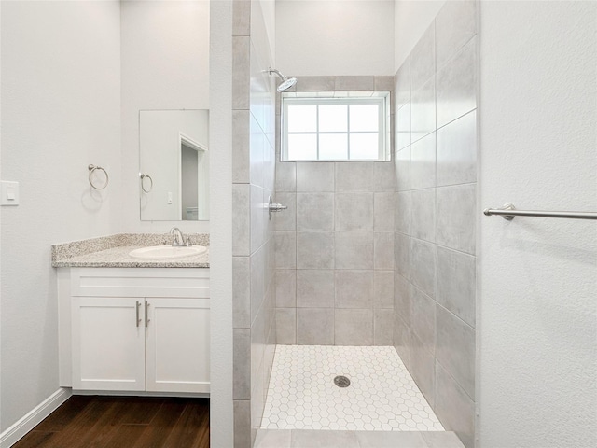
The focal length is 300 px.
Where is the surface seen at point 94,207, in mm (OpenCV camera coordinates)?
(-1465, -117, 2178)

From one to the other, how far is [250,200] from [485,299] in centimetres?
102

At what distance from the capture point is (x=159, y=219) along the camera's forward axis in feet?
7.91

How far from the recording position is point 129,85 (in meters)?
2.40

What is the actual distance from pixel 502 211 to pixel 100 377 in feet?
7.28

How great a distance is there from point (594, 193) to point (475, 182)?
488 mm

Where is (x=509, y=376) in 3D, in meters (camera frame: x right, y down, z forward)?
(0.73, 0.53, 1.05)

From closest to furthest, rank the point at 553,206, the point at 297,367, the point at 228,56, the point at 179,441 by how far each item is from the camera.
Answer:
the point at 553,206 → the point at 228,56 → the point at 179,441 → the point at 297,367

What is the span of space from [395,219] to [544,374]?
61.1 inches

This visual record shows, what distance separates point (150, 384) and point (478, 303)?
5.91ft

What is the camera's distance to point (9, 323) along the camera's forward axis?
1.51 metres

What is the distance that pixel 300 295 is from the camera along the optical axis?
95.7 inches

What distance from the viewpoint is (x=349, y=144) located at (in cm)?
257

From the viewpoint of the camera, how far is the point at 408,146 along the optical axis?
81.7 inches

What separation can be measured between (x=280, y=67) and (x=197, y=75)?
655 mm

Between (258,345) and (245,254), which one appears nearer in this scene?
(245,254)

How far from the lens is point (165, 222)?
95.1 inches

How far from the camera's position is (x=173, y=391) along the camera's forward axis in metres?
1.77

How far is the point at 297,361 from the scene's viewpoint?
217 cm

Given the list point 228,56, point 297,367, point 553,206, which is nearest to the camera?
point 553,206

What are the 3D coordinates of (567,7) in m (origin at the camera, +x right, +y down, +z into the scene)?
(0.74, -0.59, 0.83)

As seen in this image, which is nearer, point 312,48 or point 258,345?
point 258,345

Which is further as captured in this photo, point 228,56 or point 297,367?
point 297,367
